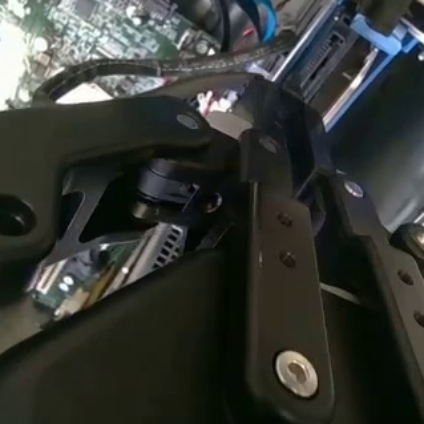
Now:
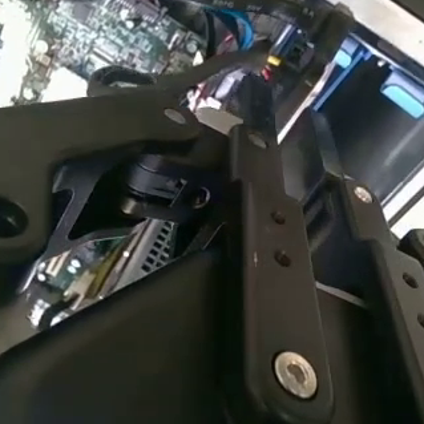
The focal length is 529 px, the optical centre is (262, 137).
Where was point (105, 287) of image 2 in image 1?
hidden
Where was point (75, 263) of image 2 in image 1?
[67, 280]
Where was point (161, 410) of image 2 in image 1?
on the gripper
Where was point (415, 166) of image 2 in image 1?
out of view
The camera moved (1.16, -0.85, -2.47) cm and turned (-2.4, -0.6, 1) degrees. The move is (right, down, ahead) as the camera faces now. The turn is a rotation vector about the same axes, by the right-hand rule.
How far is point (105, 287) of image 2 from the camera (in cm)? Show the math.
In image 1: hidden, so can't triangulate
Estimated depth ≈ 40.8 cm
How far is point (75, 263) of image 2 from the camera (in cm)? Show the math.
In image 1: (67, 280)
Lens distortion: small
With the camera's turn undone = (67, 280) rotated by (2.4, 0.6, -1) degrees = (78, 259)
Shift in y = 259 − 263 = -4 px, too small to triangulate
Estimated depth ≈ 43.3 cm
